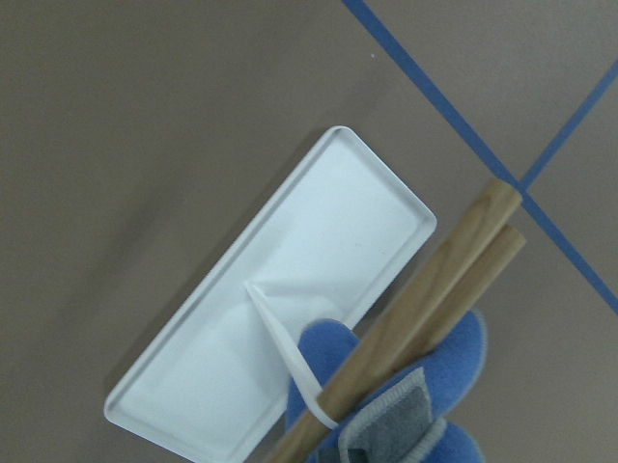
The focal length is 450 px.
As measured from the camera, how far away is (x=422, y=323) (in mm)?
151

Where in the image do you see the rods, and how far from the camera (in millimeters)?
[435, 288], 150 millimeters

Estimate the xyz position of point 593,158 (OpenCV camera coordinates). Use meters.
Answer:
(0.222, -0.059, 0.350)

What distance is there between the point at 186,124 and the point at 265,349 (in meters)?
0.151

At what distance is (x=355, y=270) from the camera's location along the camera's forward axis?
1.004 feet

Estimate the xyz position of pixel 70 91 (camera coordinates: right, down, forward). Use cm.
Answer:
(-12.4, -7.4, 23.2)

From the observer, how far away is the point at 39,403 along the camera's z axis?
264 mm

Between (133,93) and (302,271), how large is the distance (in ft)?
0.474

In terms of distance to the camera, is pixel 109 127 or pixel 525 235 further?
pixel 525 235

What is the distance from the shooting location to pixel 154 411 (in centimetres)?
28.4

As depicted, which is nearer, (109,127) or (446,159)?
(109,127)

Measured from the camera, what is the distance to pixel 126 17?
232mm

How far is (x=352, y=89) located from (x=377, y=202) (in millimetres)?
74

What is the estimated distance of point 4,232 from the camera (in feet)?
0.781

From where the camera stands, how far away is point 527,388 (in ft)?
1.275

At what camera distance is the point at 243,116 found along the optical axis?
26.1 cm

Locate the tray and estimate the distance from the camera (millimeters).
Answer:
[291,288], 294 millimeters

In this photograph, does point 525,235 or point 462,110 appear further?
point 525,235

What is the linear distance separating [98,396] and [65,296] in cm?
6.7
